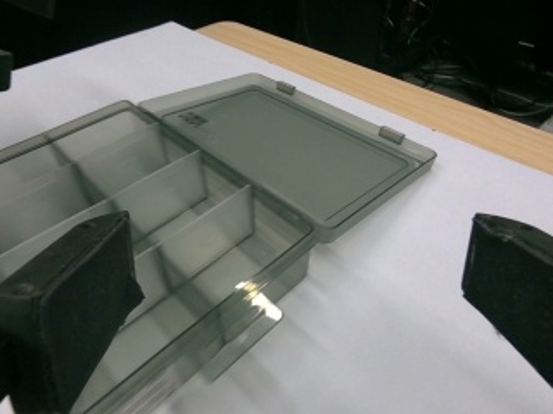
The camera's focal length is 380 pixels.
In this image, the spot at (438, 81) is behind the spot at (209, 269) by roughly 146.0 centimetres.
Between the spot at (320, 328) and the spot at (381, 118), the more distant from the lens is the spot at (381, 118).
The 3D distance between the spot at (209, 269) and the spot at (59, 204) comes to 10.9 centimetres.
The distance of the spot at (438, 81) from the spot at (381, 118) is about 155.8 centimetres.
The camera sees the spot at (266, 232) at a depth of 23.0 centimetres.
From the viewpoint, the spot at (505, 150) is farther than the spot at (59, 204) by approximately 9.6 centimetres.
